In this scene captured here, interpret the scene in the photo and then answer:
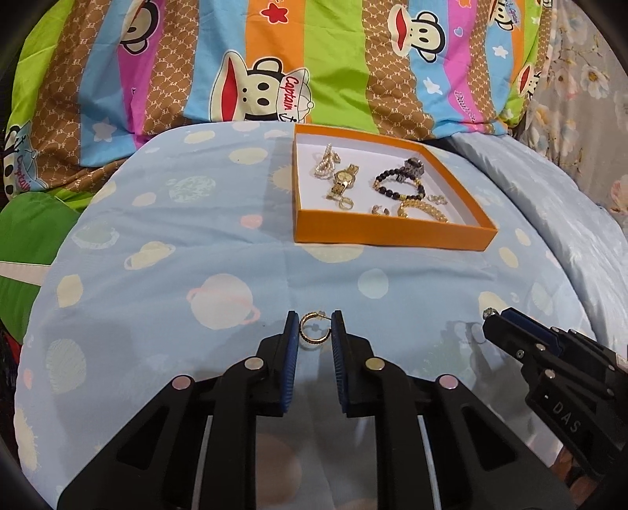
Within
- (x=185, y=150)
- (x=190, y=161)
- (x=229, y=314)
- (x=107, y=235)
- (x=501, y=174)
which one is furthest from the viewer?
(x=501, y=174)

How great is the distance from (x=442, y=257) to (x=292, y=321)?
161 millimetres

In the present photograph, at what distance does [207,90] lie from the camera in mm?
374

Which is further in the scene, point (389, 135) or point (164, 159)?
point (389, 135)

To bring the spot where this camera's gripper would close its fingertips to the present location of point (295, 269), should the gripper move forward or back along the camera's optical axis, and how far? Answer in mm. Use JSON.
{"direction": "forward", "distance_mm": 45}

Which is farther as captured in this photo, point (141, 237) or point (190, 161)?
point (190, 161)

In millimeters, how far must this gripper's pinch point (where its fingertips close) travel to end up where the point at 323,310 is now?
26

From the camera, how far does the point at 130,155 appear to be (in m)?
0.383

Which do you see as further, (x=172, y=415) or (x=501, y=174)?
(x=501, y=174)

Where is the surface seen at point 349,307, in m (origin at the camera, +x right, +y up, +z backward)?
(0.024, -0.036, -0.160)

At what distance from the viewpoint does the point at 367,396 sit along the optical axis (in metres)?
0.065

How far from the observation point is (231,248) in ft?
0.593

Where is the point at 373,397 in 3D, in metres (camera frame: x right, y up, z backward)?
(0.019, -0.045, -0.064)

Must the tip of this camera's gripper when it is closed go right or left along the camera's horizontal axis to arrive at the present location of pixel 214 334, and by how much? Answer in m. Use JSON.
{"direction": "left", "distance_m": 0.060}

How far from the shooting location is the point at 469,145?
42.2 cm

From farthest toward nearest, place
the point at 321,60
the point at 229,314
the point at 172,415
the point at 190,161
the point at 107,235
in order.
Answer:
the point at 321,60 > the point at 190,161 > the point at 107,235 > the point at 229,314 > the point at 172,415

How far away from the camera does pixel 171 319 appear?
0.134m

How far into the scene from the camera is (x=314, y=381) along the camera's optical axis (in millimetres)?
124

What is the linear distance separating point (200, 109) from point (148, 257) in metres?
0.380

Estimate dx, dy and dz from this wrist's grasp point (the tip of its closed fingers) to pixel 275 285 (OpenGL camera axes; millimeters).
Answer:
(-26, 14, -34)

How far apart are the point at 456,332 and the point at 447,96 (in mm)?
672

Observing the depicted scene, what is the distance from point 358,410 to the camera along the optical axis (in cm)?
6.3

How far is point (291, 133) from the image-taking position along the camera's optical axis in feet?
1.139

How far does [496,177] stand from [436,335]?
412 mm

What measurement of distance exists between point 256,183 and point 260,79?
0.310 m

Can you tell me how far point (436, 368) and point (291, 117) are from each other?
476 mm

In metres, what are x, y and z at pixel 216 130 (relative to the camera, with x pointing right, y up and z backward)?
(-0.160, 0.204, -0.337)
